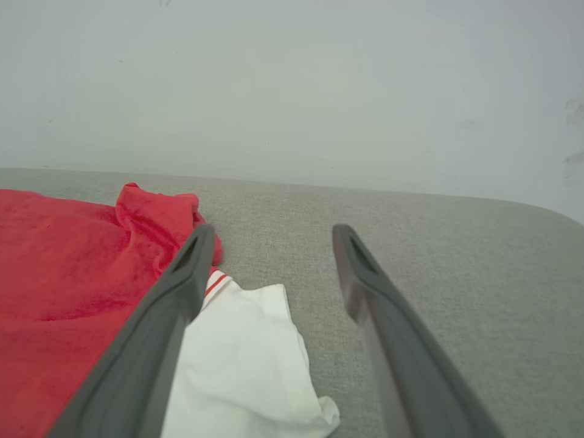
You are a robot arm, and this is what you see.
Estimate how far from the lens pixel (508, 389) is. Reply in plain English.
Relative to the camera, pixel (508, 389) sits at a depth of 7.8 inches.
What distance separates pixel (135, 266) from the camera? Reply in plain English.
By my estimate, pixel (135, 266) is 9.0 inches from the camera.
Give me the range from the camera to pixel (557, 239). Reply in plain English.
The range from the camera to pixel (557, 239) is 14.1 inches.
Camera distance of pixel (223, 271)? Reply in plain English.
The camera's distance to pixel (223, 271) comes out to 10.4 inches.
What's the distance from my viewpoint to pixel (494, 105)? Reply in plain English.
By my estimate, pixel (494, 105) is 20.8 inches from the camera.
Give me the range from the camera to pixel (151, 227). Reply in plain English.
By my estimate, pixel (151, 227) is 10.2 inches from the camera.
